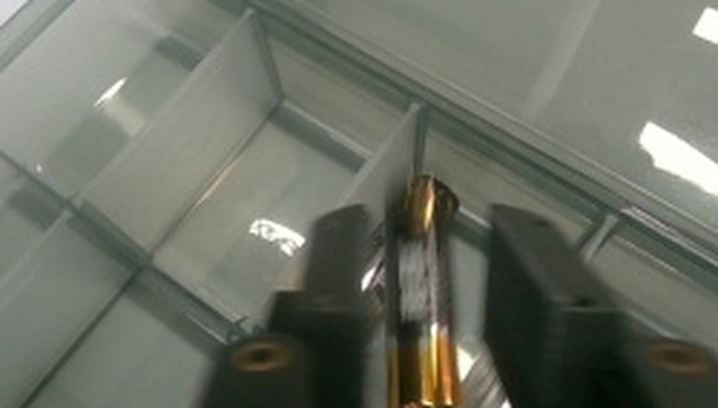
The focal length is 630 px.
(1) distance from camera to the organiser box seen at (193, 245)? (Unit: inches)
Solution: 6.8in
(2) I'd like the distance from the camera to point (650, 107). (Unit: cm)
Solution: 18.0cm
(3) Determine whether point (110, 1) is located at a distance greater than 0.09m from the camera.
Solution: yes
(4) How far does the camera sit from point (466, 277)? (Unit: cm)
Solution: 16.5cm
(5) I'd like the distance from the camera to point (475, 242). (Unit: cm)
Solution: 16.8cm
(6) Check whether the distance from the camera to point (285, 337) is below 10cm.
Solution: yes
